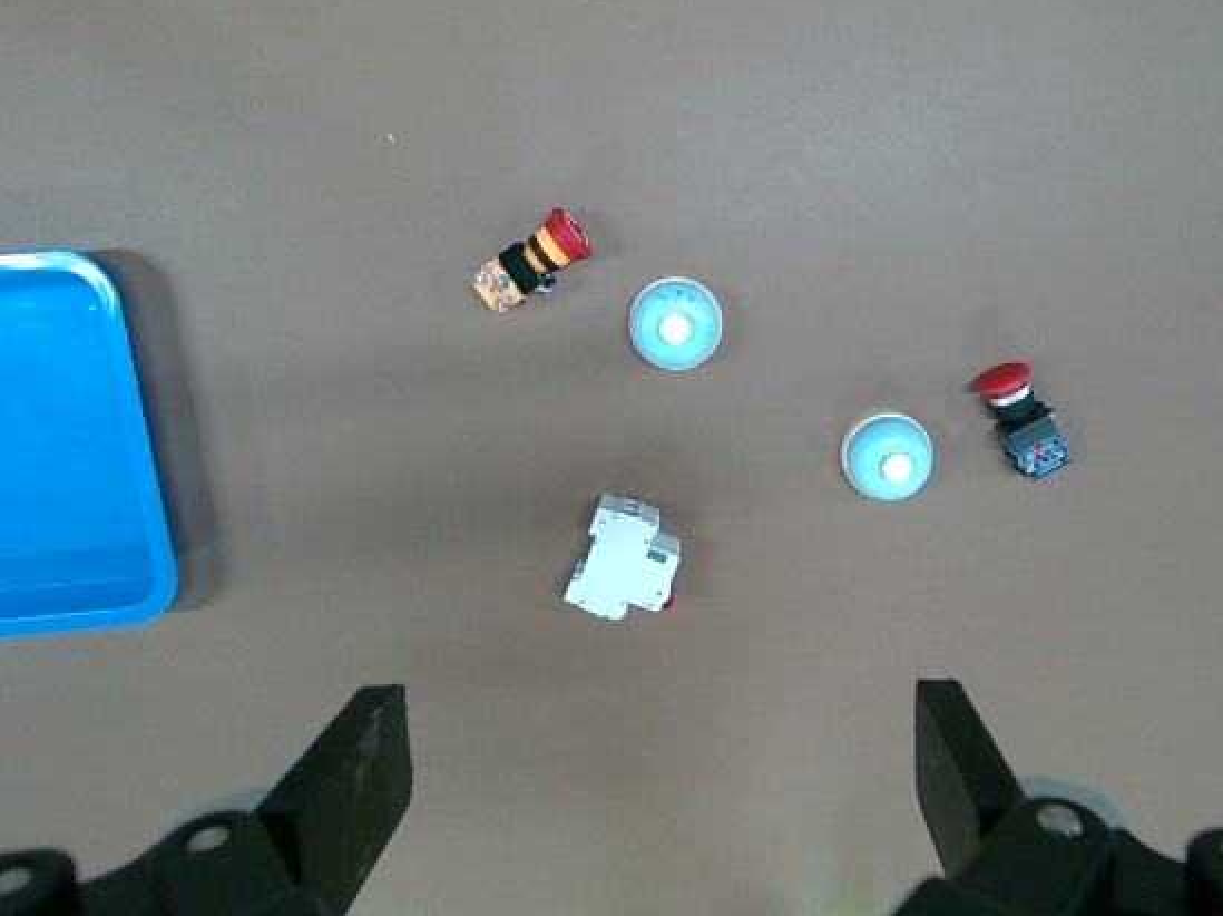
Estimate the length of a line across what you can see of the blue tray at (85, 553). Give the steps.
True size ~ 25.7 cm
Edges: (87, 259), (87, 627)
Apparent size = 627 - 259 = 368 px
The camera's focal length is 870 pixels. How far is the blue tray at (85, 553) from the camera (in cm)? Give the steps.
Distance = focal length * true size / apparent size = 870 * 25.7 / 368 = 60.8 cm
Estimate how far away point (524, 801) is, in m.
0.665
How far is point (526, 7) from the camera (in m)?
0.565
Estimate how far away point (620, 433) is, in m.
0.616
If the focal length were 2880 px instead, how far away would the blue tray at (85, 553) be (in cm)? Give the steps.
Distance = focal length * true size / apparent size = 2880 * 25.7 / 368 = 201.1 cm
